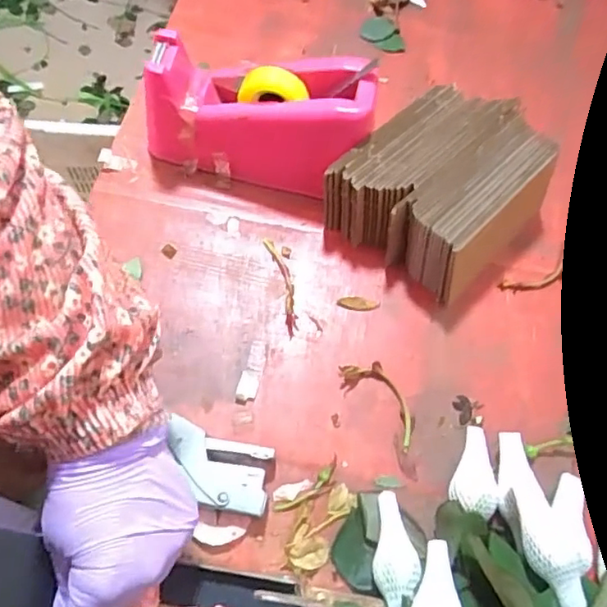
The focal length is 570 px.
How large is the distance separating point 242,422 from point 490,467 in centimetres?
19.1

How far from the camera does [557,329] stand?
490 millimetres

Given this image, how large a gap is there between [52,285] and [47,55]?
68.10 inches

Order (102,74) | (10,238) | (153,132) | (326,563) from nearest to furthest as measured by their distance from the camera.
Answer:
(10,238), (326,563), (153,132), (102,74)

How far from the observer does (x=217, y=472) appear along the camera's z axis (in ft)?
1.348

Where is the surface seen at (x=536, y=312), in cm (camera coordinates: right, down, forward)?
(20.3, 0.8, 49.8)

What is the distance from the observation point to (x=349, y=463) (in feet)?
1.430

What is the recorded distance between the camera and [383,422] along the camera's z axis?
451mm

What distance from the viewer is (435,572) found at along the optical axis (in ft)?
1.183

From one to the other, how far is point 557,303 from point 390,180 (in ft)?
0.616

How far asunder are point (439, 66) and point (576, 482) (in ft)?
1.407

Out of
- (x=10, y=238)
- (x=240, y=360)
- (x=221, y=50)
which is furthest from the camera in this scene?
(x=221, y=50)

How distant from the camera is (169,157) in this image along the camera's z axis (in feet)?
1.764

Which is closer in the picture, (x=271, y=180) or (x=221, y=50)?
(x=271, y=180)

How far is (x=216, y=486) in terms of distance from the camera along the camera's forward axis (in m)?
0.404

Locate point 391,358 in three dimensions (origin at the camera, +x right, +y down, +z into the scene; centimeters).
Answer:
(7.3, 4.6, 47.1)

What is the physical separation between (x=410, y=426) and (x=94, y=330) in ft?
0.873

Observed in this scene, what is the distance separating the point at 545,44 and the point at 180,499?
0.609m

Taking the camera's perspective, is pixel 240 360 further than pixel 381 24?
No

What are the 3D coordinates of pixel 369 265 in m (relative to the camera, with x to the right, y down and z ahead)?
(0.059, -0.034, 0.509)

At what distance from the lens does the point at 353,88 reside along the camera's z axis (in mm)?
462

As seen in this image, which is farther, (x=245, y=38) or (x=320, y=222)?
(x=245, y=38)

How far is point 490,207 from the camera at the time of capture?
0.443 metres
